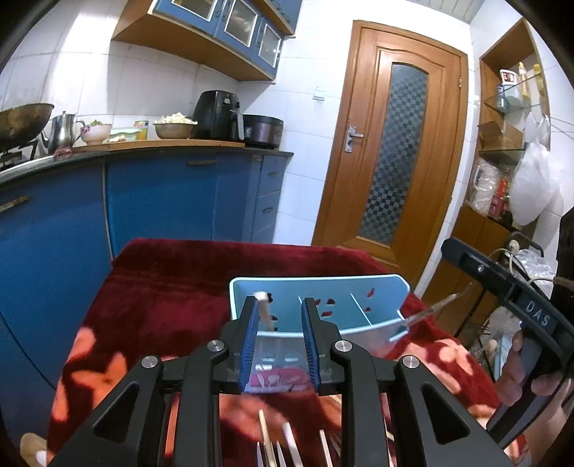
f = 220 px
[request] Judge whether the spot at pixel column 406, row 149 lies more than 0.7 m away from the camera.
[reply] yes
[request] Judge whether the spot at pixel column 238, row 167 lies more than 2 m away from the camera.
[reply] no
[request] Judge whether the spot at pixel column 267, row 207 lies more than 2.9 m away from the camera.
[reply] no
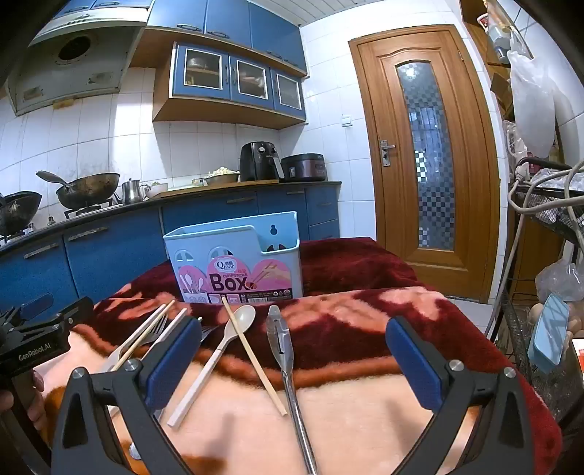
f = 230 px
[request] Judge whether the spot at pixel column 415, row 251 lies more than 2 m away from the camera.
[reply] no
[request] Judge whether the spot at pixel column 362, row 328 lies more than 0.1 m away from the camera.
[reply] yes
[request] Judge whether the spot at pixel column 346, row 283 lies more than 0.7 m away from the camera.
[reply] no
